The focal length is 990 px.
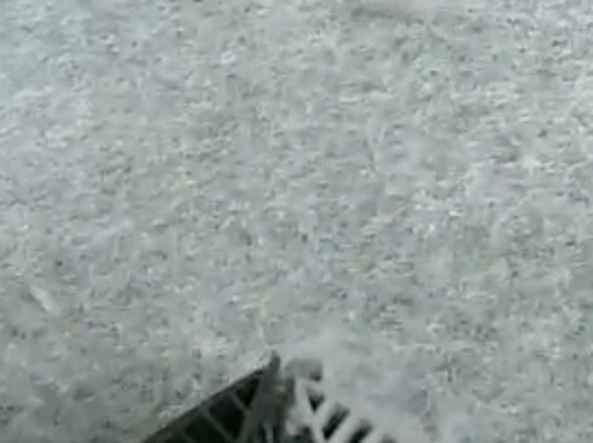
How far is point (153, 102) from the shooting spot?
11.35 inches

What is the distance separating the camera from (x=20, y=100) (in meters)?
0.30

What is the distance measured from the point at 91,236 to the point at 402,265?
81 millimetres

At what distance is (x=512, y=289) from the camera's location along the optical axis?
22.6 cm

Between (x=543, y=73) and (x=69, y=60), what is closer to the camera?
(x=543, y=73)

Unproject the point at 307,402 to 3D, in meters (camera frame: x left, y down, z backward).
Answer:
(-0.001, 0.023, -0.127)

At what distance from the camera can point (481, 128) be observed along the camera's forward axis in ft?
0.86

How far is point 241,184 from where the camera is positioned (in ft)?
0.86

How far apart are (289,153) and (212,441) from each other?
0.15m

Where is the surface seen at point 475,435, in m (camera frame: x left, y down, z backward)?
(-0.037, 0.045, -0.204)

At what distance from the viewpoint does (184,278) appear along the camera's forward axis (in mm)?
244

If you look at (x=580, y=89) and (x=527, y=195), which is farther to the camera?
(x=580, y=89)

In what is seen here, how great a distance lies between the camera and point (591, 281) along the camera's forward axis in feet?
0.74

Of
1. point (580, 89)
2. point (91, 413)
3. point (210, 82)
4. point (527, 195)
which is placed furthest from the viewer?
point (210, 82)

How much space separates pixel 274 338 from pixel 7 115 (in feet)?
0.38

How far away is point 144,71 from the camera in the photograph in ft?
0.98

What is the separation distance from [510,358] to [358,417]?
0.10 meters

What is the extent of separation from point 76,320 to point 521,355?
106mm

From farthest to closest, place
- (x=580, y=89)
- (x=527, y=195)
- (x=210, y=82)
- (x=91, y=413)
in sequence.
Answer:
1. (x=210, y=82)
2. (x=580, y=89)
3. (x=527, y=195)
4. (x=91, y=413)

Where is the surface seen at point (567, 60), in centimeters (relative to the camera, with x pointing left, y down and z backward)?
(-7.5, -4.4, -27.3)

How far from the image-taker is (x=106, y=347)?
23.4cm

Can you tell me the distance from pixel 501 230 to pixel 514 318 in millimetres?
26

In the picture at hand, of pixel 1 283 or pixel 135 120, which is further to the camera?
pixel 135 120
